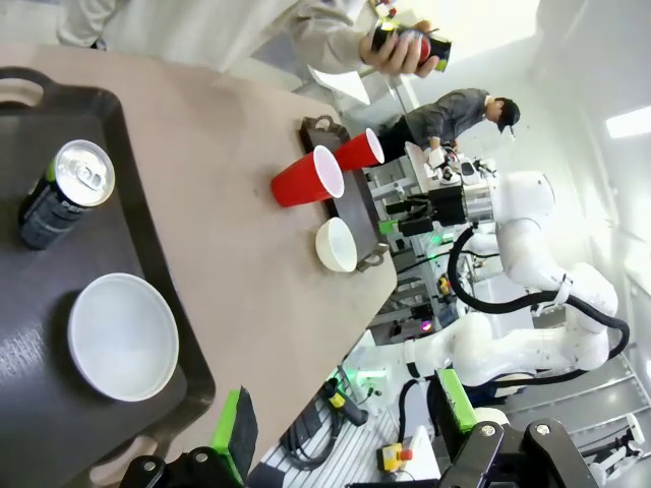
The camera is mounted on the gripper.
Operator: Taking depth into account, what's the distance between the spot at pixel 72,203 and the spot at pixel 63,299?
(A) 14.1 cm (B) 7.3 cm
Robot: A
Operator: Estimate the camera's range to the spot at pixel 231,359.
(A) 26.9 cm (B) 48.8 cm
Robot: B
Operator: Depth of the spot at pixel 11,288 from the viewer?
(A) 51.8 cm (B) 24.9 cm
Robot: B
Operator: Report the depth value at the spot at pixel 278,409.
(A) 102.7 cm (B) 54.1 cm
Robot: B
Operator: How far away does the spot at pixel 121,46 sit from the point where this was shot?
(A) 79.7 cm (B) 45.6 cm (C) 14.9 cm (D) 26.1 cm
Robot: B
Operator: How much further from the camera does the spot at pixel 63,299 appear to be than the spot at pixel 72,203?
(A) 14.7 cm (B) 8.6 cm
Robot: B
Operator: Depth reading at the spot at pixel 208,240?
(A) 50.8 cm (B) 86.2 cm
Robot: A
